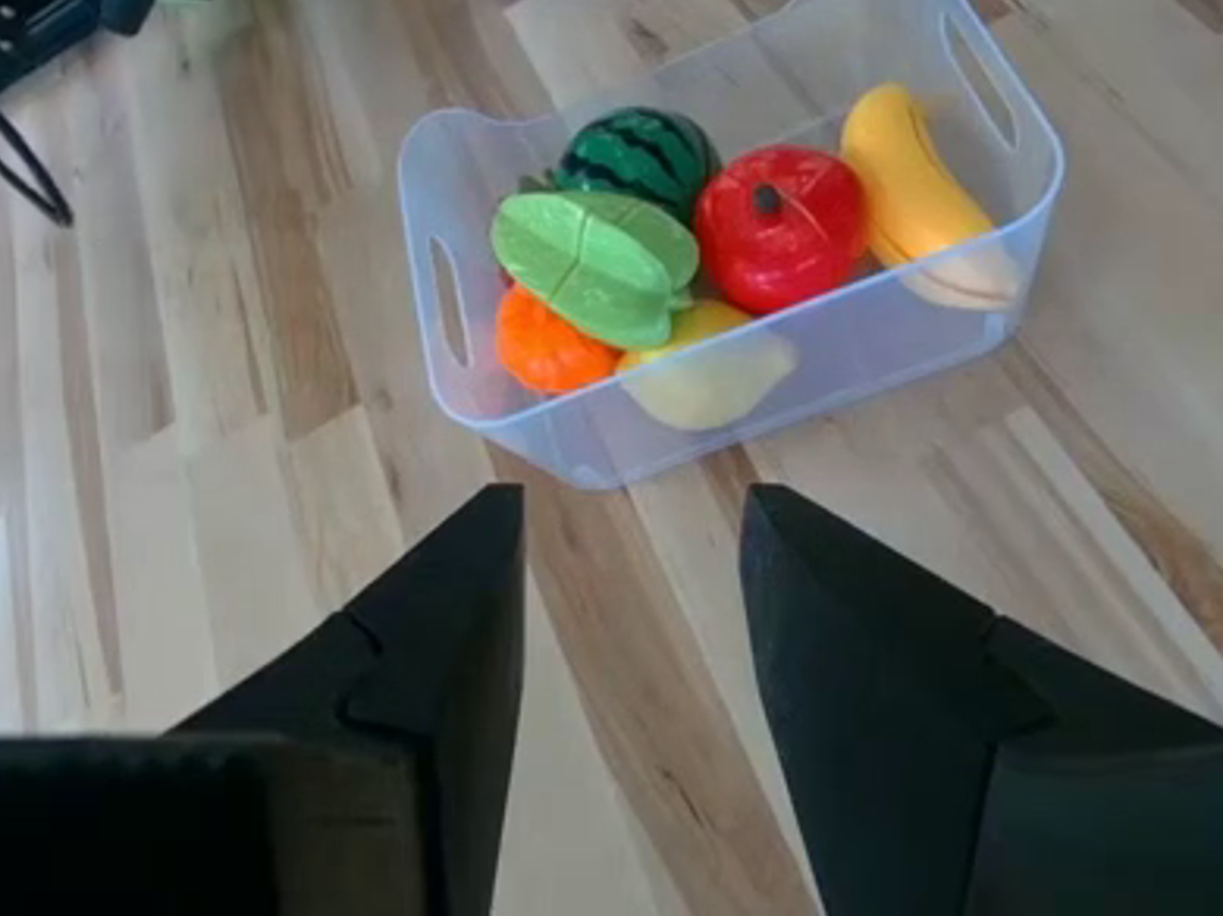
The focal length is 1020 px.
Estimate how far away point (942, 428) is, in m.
0.331
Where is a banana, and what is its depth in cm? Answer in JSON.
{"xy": [923, 183], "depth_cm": 32.7}
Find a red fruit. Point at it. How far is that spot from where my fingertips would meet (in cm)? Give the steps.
Where the fingertips would meet: at (654, 540), depth ≈ 11.0 cm
Red fruit: at (776, 224), depth ≈ 32.1 cm
Ahead = object depth - fingertip depth = 32.1 - 11.0 = 21.1 cm
Right of the fingertips ≈ 5.8 cm
Down from the fingertips ≈ -6.3 cm
Distance = sqrt(ahead^2 + right^2 + down^2) = sqrt(21.1^2 + 5.8^2 + (-6.3)^2) = 22.8 cm
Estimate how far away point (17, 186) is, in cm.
58.8
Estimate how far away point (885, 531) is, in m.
0.324
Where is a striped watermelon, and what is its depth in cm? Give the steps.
Pixel: (641, 152)
Opposite edges: (576, 138), (708, 179)
Size in pixels = sqrt((708 - 576)^2 + (179 - 138)^2) = 138 px
Physical size ≈ 4.9 cm
Depth = focal length * physical size / size in pixels = 1020 * 4.9 / 138 = 36.2 cm
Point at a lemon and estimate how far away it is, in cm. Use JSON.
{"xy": [707, 368], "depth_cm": 29.9}
